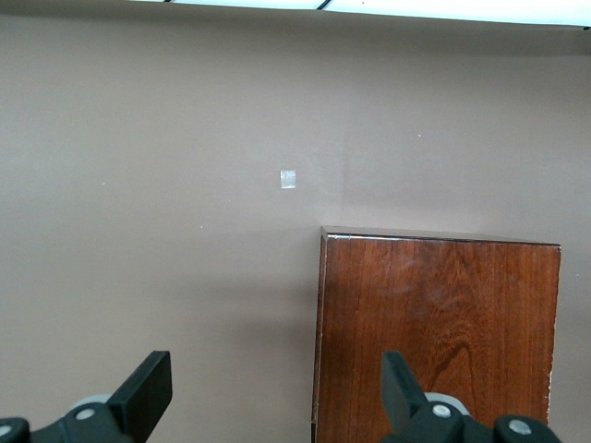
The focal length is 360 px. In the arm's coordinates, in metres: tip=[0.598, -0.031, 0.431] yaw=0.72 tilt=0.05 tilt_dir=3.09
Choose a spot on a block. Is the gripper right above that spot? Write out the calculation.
Block: at (463, 304)
Spot straight below the gripper: (301, 247)
Gap right in the picture ≈ 0.182 m
Gap up in the picture ≈ -0.041 m
Picture right, in the arm's axes = (cos(yaw), sin(yaw)) = (cos(0.72), sin(0.72)) = (0.752, 0.659)
Picture up, in the arm's axes = (-sin(yaw), cos(yaw)) = (-0.659, 0.752)
Move = gap right * picture right + gap up * picture up = 0.182 * (0.752, 0.659) + (-0.041) * (-0.659, 0.752) = (0.164, 0.089) m
Goal = tip + move = (0.598, -0.031) + (0.164, 0.089) = (0.762, 0.058) m
Distance to move = sqrt(0.164^2 + 0.089^2) = 0.187 m
Lined up (within 0.02 m)? 0.187 >= 0.02, so no
